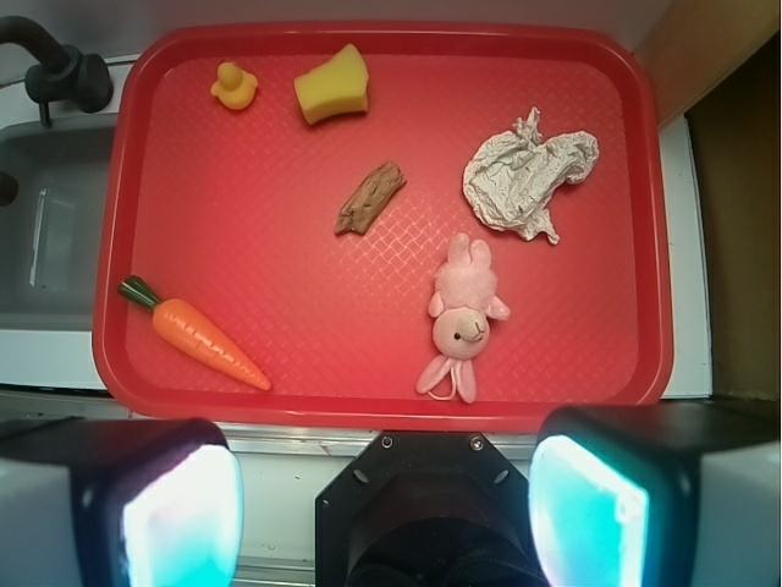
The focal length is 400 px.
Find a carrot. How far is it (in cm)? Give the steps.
Location: (200, 338)
Endpoints: (125, 280), (261, 389)
Span in pixels = sqrt((261 - 125)^2 + (389 - 280)^2) = 174 px
Physical span ≈ 12.3 cm
Distance from the camera = focal length * physical span / span in pixels = 400 * 12.3 / 174 = 28.3 cm
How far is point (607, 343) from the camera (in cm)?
28.1
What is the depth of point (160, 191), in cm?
30.4
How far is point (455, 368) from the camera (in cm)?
26.7
